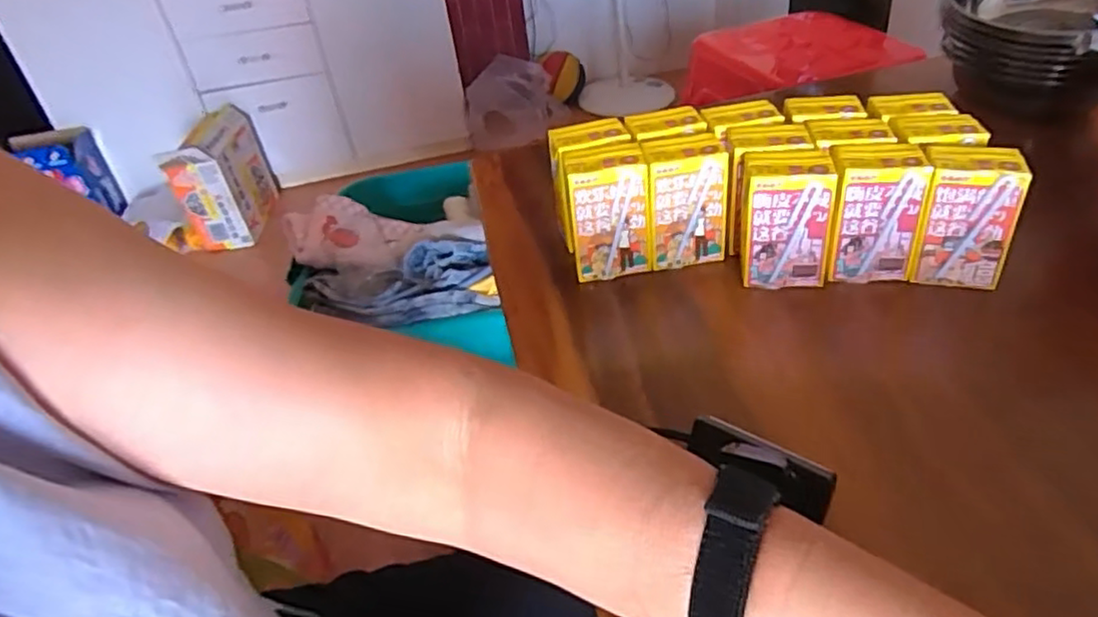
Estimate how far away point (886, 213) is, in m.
0.501
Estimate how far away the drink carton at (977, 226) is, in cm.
51.3
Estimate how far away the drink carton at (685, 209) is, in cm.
55.7
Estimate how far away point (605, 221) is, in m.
0.529
